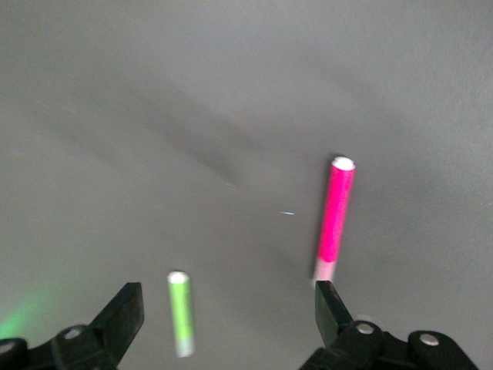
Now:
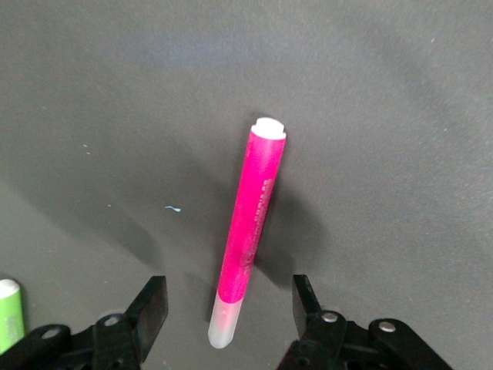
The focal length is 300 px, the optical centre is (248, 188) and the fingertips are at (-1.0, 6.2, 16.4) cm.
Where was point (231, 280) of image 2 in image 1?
[328, 246]
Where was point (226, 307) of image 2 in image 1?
[325, 265]
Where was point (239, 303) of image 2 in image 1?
[335, 263]
